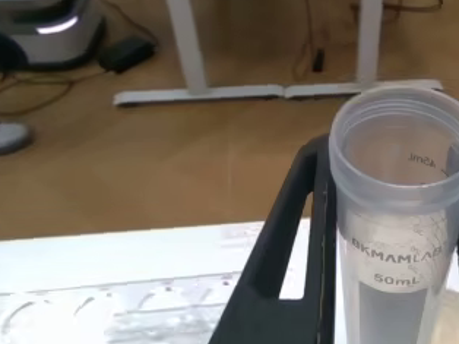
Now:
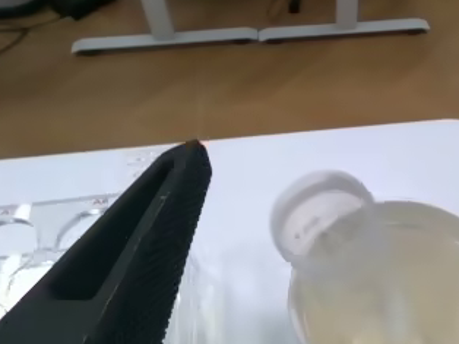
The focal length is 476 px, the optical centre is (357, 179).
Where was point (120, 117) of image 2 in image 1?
[156, 166]
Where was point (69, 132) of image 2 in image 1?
[109, 179]
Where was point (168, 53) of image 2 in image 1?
[201, 107]
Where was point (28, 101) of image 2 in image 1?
[73, 149]
